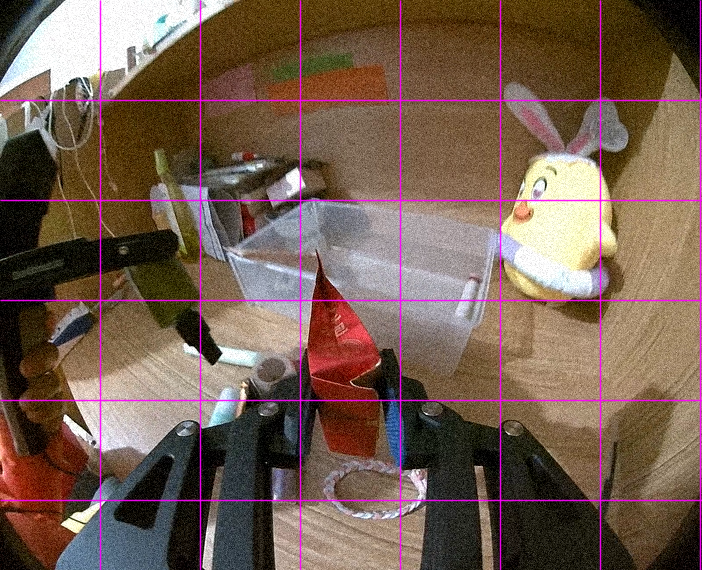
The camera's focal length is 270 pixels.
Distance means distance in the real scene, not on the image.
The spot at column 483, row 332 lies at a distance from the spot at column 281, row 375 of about 205 millimetres.
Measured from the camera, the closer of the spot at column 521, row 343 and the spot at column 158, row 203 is the spot at column 521, row 343.
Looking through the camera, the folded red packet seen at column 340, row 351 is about 101 millimetres away.
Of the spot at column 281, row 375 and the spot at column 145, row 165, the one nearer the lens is the spot at column 281, row 375.
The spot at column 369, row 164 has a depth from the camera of 397 millimetres.
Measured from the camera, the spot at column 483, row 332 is 254 millimetres away.
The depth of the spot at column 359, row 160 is 400 millimetres.
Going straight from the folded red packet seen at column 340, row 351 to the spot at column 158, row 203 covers 481 millimetres.
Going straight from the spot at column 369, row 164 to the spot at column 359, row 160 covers 17 millimetres.
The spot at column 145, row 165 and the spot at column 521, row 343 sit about 706 millimetres from each other.
